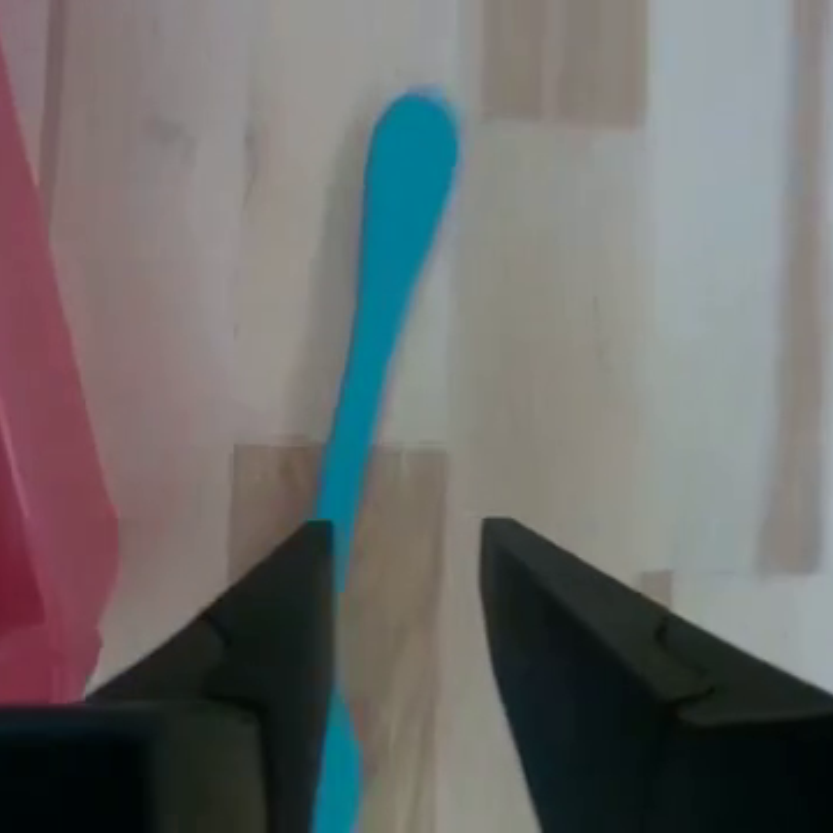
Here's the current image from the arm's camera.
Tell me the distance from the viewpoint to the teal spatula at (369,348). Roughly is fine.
16 cm
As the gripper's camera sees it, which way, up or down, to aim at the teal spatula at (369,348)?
up
